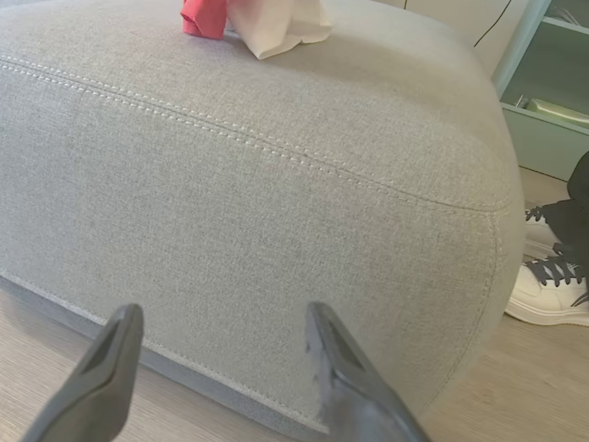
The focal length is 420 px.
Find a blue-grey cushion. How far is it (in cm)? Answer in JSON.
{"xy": [184, 178], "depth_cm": 30.2}
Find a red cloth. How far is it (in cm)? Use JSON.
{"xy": [199, 19], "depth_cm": 33.1}
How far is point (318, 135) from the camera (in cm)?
28.2
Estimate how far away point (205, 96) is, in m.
0.301
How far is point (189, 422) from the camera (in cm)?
48.0
